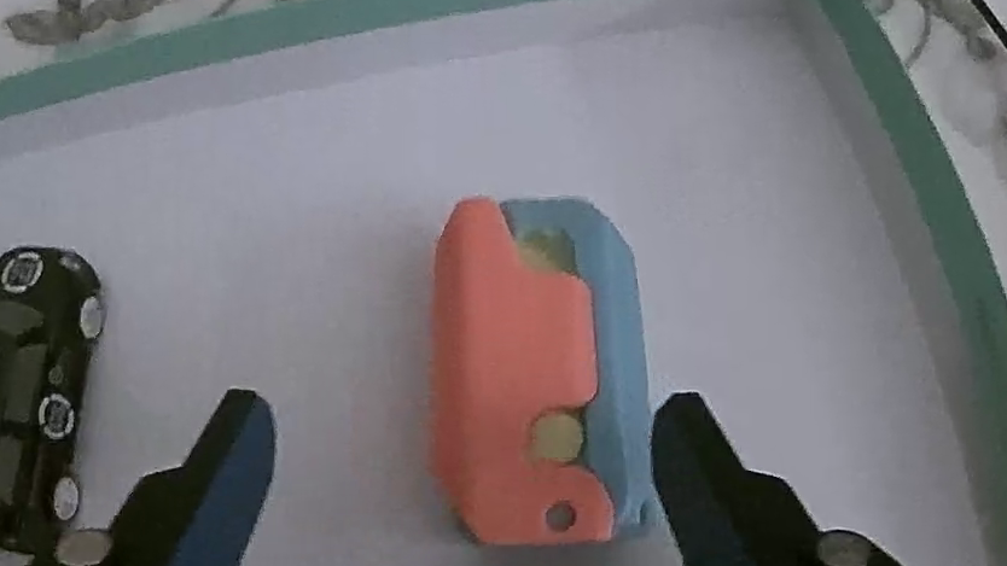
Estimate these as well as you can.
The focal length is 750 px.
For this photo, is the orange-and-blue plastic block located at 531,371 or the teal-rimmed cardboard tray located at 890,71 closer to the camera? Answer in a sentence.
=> Measured from the camera, the closer of the orange-and-blue plastic block located at 531,371 and the teal-rimmed cardboard tray located at 890,71 is the orange-and-blue plastic block.
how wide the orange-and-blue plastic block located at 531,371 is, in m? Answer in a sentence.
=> Width-wise, the orange-and-blue plastic block located at 531,371 comes in at 0.043m.
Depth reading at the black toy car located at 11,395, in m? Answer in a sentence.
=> Relative to the camera, the black toy car located at 11,395 sits at a depth of 0.135m.
